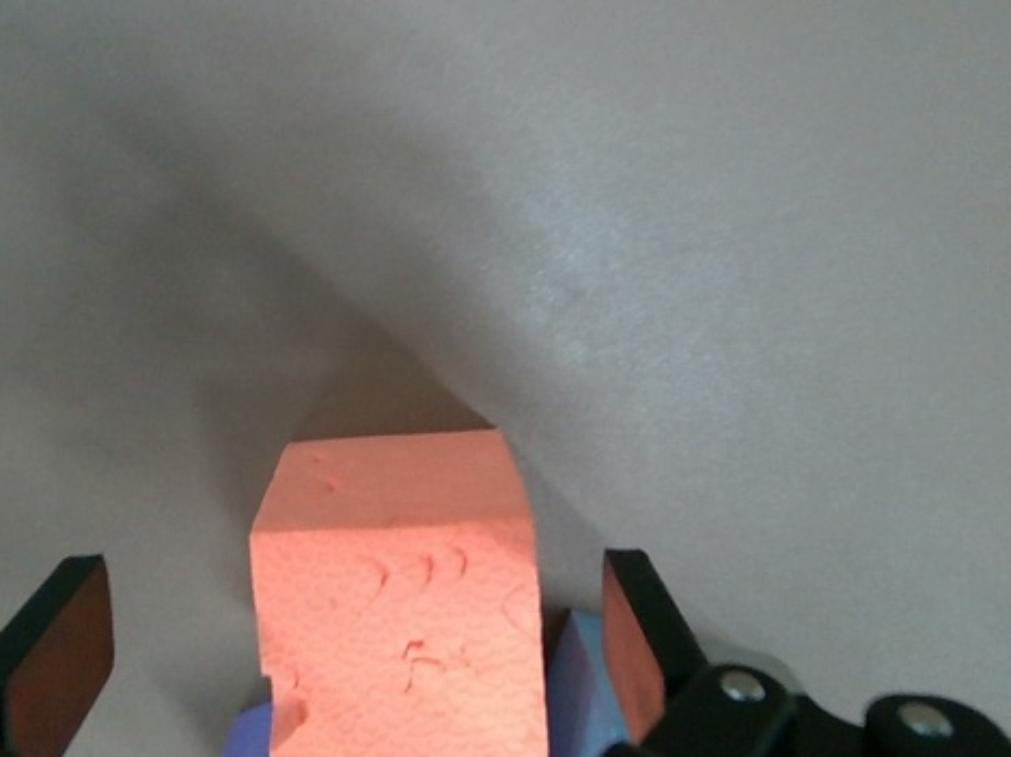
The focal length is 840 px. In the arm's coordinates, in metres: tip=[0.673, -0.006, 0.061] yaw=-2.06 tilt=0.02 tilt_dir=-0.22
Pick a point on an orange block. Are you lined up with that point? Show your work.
Orange block: at (397, 585)
Where the gripper would land: (359, 558)
Offset right in the picture ≈ 0.008 m
Offset up in the picture ≈ -0.006 m
Picture right, in the arm's axes = (cos(yaw), sin(yaw)) = (cos(-2.06), sin(-2.06)) = (-0.470, -0.883)
Picture up, in the arm's axes = (-sin(yaw), cos(yaw)) = (0.883, -0.470)
Move = offset right × picture right + offset up × picture up = 0.008 × (-0.470, -0.883) + (-0.006) × (0.883, -0.470) = (-0.009, -0.004) m
Goal = tip + move = (0.673, -0.006) + (-0.009, -0.004) = (0.664, -0.010) m
Distance to move = √((-0.009)² + (-0.004)²) = 0.010 m
Lined up (within 0.02 m)? 0.010 < 0.02, so yes
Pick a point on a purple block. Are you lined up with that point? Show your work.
Purple block: at (585, 693)
Where the gripper would land: (359, 558)
Offset right in the picture ≈ 0.052 m
Offset up in the picture ≈ -0.047 m
Picture right, in the arm's axes = (cos(yaw), sin(yaw)) = (cos(-2.06), sin(-2.06)) = (-0.470, -0.883)
Picture up, in the arm's axes = (-sin(yaw), cos(yaw)) = (0.883, -0.470)
Move = offset right × picture right + offset up × picture up = 0.052 × (-0.470, -0.883) + (-0.047) × (0.883, -0.470) = (-0.066, -0.024) m
Goal = tip + move = (0.673, -0.006) + (-0.066, -0.024) = (0.607, -0.030) m
Distance to move = √((-0.066)² + (-0.024)²) = 0.070 m
Lined up (within 0.02 m)? 0.070 ≥ 0.02, so no
